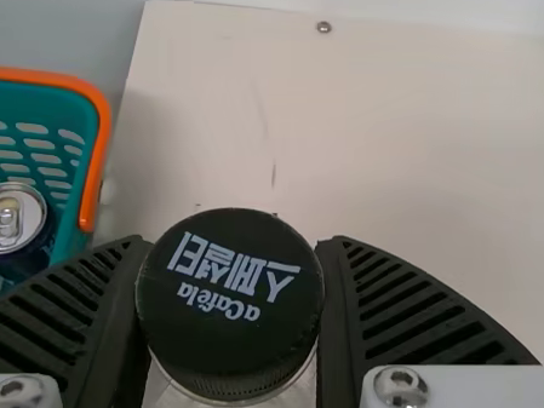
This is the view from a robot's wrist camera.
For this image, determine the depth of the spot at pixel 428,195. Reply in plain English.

The depth of the spot at pixel 428,195 is 14.6 in.

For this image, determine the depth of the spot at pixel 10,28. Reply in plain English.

The depth of the spot at pixel 10,28 is 19.2 in.

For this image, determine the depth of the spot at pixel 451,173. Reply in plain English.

The depth of the spot at pixel 451,173 is 15.1 in.

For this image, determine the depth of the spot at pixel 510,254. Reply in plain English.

The depth of the spot at pixel 510,254 is 13.9 in.

